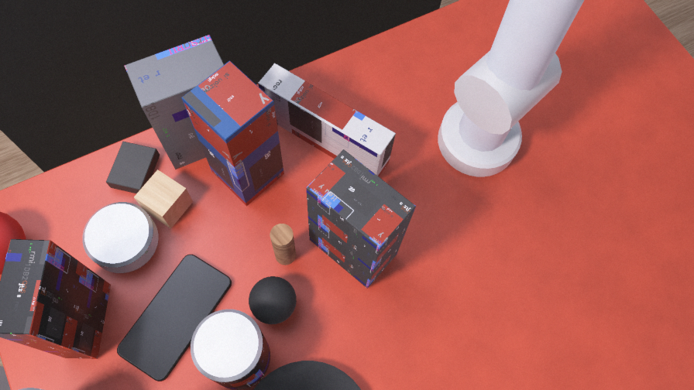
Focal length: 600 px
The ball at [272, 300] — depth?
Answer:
69 cm.
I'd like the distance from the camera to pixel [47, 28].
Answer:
103 cm.
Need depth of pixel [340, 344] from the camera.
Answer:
73 cm.
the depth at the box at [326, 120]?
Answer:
75 cm.
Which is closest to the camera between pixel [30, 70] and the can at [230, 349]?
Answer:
The can at [230, 349].
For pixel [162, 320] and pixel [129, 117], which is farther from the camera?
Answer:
Pixel [129, 117].
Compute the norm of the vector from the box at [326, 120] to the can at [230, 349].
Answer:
30 cm.
